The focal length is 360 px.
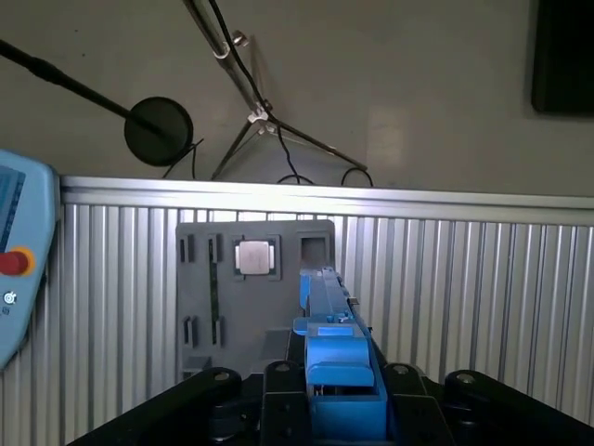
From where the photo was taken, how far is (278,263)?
1.526 ft

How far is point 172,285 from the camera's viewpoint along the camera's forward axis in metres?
0.49

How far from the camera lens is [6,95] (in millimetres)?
1285

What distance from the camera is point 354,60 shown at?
1.25m

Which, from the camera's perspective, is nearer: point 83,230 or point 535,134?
point 83,230

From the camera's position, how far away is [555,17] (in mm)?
1194

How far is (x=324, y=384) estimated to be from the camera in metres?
0.10

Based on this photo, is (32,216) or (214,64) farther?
(214,64)

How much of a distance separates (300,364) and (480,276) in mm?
448

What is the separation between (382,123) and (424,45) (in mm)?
302

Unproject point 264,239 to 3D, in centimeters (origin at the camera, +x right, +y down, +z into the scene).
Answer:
(-4.3, 1.8, 46.4)

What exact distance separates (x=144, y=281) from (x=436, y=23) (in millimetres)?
1276

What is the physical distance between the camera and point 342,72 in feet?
4.11

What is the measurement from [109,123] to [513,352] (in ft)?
4.49

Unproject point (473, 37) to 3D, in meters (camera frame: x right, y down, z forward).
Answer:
(0.606, -0.649, 1.246)

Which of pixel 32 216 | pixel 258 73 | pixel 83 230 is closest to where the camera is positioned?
pixel 32 216

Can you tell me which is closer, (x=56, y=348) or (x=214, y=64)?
(x=56, y=348)

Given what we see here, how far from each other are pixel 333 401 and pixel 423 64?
137.4 centimetres

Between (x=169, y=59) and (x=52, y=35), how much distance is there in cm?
42.3

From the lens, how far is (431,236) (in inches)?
18.76

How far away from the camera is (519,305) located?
1.569 ft

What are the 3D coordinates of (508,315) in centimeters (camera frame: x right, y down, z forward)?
(28.0, 12.1, 48.2)

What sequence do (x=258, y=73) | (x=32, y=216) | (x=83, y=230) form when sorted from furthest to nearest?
(x=258, y=73), (x=83, y=230), (x=32, y=216)
